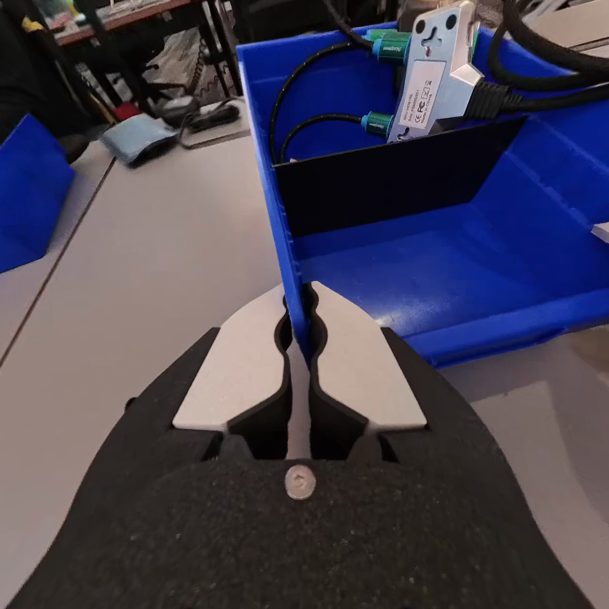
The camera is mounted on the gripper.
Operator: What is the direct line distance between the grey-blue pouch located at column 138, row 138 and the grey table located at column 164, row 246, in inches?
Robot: about 12.4 inches
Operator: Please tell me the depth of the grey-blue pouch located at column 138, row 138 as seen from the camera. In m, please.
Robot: about 0.485 meters
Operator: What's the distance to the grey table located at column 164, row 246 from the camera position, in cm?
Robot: about 33.0 centimeters
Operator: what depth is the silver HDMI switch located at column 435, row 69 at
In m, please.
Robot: about 0.193 meters
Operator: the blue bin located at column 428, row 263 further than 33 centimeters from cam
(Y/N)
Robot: N
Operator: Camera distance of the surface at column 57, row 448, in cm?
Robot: about 21.6 centimeters
